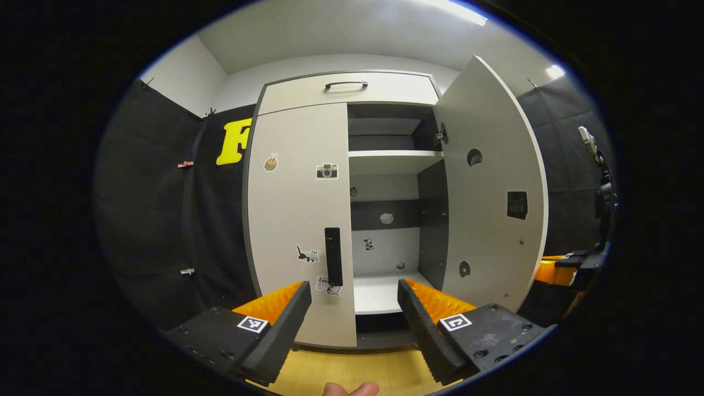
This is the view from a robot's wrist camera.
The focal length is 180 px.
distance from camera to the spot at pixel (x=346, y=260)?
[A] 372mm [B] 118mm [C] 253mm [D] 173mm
A
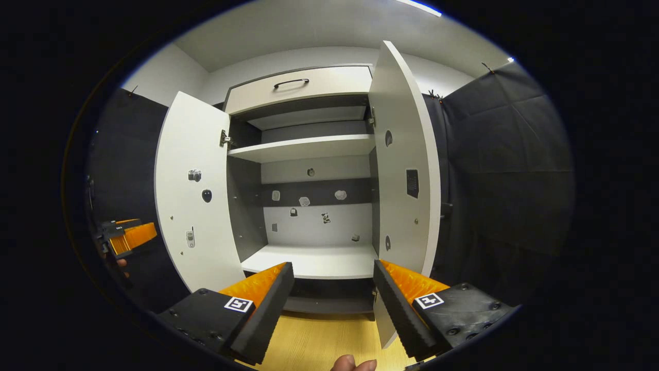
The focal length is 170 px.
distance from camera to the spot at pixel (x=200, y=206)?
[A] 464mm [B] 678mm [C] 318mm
C
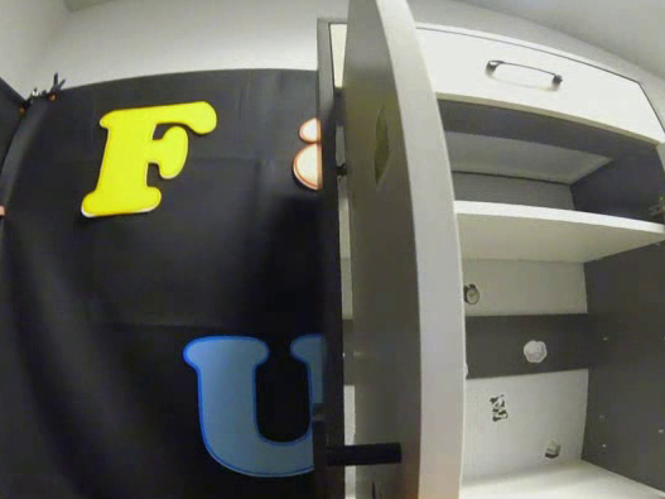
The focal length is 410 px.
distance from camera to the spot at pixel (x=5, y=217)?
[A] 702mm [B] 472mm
A
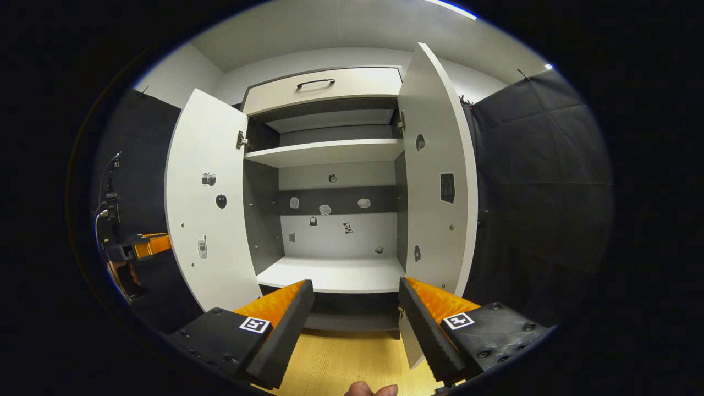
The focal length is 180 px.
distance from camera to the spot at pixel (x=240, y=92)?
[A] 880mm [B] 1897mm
A
